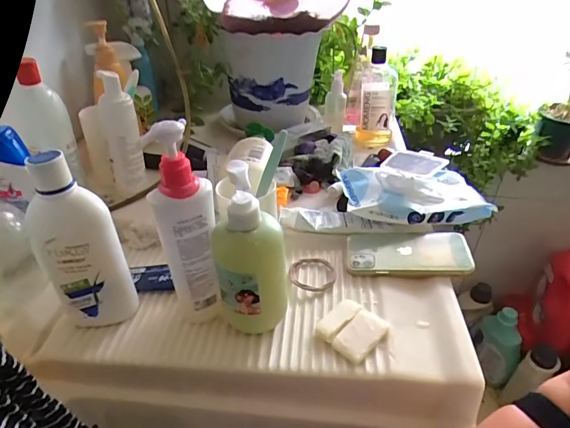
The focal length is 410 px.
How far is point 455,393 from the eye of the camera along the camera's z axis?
15.10 inches

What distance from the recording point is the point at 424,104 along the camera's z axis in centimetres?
98.8

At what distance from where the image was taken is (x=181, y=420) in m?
0.43

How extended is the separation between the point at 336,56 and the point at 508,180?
69.6 centimetres

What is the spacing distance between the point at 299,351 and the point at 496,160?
964mm

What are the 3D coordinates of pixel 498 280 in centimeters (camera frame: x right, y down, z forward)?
(79.4, 24.5, 151.3)

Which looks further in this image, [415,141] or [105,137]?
[415,141]

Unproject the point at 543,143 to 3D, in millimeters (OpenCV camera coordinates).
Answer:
(768, -208, 1208)

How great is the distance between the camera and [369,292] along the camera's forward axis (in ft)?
1.57

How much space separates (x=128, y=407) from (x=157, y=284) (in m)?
0.13

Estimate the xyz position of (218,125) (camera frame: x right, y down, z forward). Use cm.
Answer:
(-13.3, -17.8, 81.9)

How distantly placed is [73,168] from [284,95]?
1.341 feet

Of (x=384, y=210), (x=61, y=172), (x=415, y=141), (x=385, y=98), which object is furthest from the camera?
(x=415, y=141)

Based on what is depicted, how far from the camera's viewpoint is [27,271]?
446 mm

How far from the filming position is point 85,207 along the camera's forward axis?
384mm

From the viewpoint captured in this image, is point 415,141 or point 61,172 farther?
point 415,141

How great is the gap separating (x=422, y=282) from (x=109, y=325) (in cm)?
36.4

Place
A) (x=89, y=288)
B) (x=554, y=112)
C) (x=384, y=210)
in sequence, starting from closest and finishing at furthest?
(x=89, y=288)
(x=384, y=210)
(x=554, y=112)

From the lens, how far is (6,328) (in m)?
0.42

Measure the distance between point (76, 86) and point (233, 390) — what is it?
587mm

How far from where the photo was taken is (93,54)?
646 mm

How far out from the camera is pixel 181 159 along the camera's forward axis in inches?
14.11

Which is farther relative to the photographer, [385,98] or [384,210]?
[385,98]
